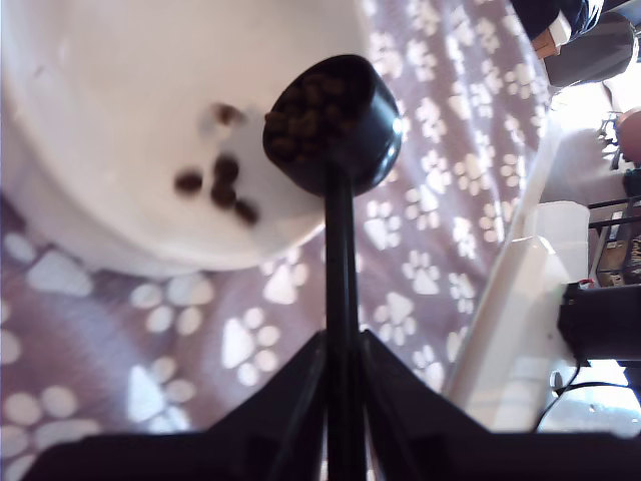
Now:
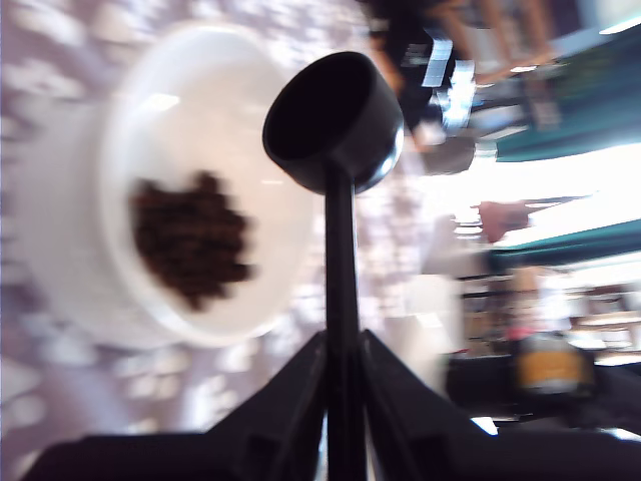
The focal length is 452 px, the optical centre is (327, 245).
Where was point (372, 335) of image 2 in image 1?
on the gripper
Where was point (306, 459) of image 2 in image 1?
on the gripper
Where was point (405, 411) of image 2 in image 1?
on the gripper
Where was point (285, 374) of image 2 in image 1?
on the gripper
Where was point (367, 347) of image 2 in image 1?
on the gripper
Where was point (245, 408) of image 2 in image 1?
on the gripper
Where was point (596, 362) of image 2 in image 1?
out of view
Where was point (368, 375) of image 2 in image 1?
on the gripper
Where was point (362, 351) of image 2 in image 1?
on the gripper
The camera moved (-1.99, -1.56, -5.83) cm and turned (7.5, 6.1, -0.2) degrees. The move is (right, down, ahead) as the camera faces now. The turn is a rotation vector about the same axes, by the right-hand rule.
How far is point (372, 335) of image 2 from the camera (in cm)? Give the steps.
Match in image 1: it moves with the camera, so can't triangulate
Estimated depth: about 12.6 cm
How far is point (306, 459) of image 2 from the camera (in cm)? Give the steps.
Match in image 1: it moves with the camera, so can't triangulate
Estimated depth: about 9.7 cm
